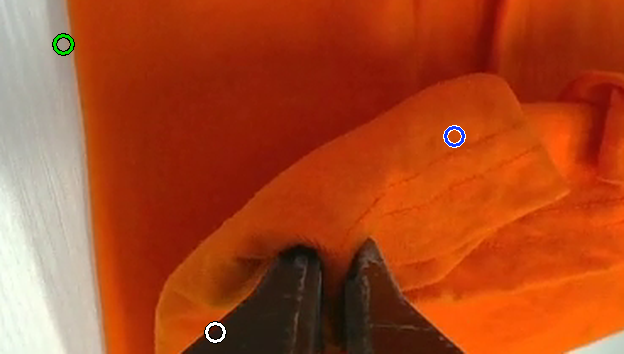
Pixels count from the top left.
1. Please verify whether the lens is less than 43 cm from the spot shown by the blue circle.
yes
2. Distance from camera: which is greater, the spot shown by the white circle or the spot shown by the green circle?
the spot shown by the green circle
